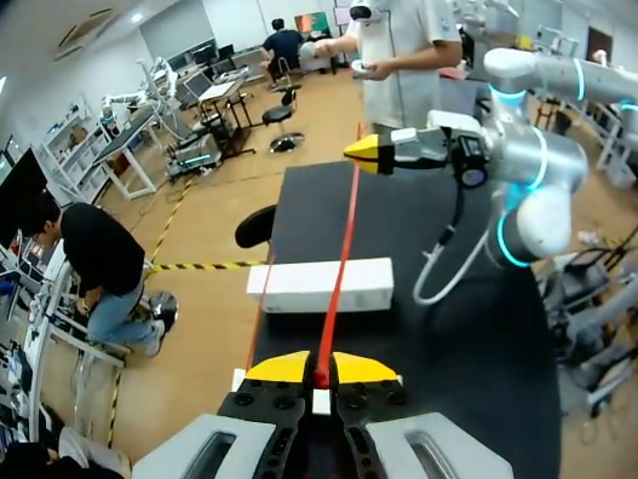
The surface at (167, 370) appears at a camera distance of 1.3m.
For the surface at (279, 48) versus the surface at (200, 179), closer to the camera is the surface at (200, 179).
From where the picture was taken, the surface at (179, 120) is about 2.3m away.
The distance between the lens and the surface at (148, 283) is 1.7m.
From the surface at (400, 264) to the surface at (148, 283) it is 2.0m.
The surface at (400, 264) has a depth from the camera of 0.6m.
